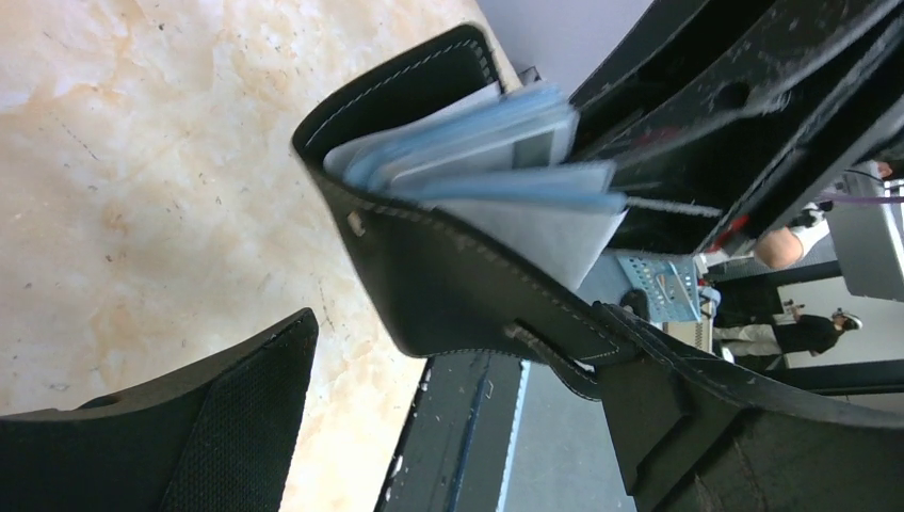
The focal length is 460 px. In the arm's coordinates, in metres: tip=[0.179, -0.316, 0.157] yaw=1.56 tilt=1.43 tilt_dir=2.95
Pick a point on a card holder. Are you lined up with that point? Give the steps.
Card holder: pixel (463, 298)
Going straight down, the gripper lands at: (459, 315)
Offset right in the picture ~ -0.016 m
Offset up in the picture ~ -0.002 m
Picture right, in the arm's axes = (cos(yaw), sin(yaw)) = (cos(1.56), sin(1.56)) = (0.011, 1.000)
Picture up, in the arm's axes = (-sin(yaw), cos(yaw)) = (-1.000, 0.011)
Move = offset right * picture right + offset up * picture up = -0.016 * (0.011, 1.000) + (-0.002) * (-1.000, 0.011) = (0.002, -0.016) m
Target = tip + move = (0.179, -0.316) + (0.002, -0.016) = (0.181, -0.332) m
Length of the move = sqrt(0.002**2 + (-0.016)**2) = 0.016 m
Lined up (within 0.02 m)? 0.016 < 0.02, so yes
